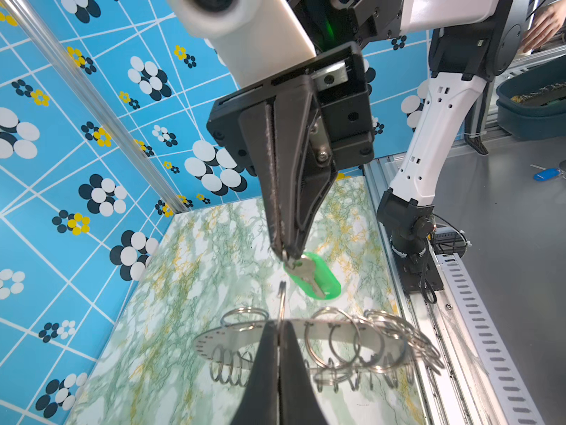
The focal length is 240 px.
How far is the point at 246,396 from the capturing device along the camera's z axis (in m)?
0.064

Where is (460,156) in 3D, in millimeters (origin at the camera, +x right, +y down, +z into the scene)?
(487, -146, 671)

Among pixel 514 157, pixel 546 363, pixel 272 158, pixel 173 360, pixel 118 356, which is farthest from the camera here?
pixel 514 157

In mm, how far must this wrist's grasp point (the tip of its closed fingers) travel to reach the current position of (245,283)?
532

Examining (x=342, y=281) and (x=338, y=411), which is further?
(x=342, y=281)

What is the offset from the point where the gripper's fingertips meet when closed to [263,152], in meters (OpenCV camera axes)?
(-0.007, -0.076, 0.027)

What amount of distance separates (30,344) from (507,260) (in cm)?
95.7

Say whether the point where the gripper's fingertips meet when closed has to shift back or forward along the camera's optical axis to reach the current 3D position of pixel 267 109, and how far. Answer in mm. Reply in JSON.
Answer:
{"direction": "forward", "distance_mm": 34}

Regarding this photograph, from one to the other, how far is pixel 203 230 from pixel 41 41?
61.5cm

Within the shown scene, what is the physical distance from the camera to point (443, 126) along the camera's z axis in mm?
374

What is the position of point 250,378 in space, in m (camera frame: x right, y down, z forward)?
(-0.009, 0.044, 0.069)

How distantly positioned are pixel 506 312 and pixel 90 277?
2.940ft

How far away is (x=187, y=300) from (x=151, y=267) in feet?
0.690

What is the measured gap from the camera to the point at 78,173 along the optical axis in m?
0.609

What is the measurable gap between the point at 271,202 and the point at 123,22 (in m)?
0.730

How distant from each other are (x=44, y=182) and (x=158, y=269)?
0.352 meters

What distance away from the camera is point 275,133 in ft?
0.412

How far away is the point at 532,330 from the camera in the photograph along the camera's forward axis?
0.396 meters

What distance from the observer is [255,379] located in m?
0.068

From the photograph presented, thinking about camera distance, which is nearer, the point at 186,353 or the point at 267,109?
the point at 267,109

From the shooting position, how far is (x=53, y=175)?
0.555m

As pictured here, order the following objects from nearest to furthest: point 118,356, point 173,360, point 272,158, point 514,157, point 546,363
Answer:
point 272,158
point 546,363
point 173,360
point 118,356
point 514,157

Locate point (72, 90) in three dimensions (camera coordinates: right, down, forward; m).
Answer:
(-0.588, -0.318, 0.618)

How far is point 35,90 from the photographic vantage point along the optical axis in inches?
21.15

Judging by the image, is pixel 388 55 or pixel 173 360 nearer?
pixel 173 360

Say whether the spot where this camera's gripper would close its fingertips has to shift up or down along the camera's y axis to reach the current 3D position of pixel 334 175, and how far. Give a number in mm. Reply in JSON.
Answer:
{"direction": "up", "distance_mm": 69}

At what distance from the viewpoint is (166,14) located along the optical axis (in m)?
0.537
